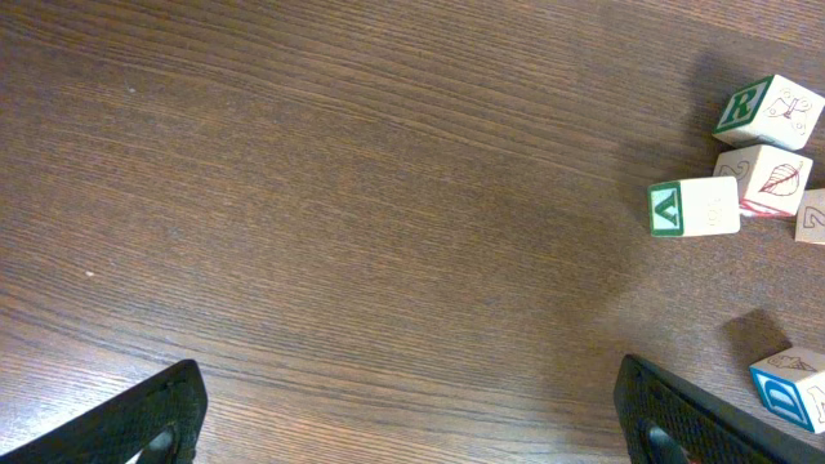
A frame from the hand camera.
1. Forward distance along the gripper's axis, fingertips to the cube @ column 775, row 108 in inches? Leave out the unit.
6.1
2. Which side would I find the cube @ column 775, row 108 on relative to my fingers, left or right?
right
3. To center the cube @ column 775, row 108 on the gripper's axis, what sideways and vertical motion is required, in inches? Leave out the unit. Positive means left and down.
-7.6, -1.4
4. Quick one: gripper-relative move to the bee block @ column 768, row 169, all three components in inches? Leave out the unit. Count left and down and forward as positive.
-7.4, -0.2, +5.5
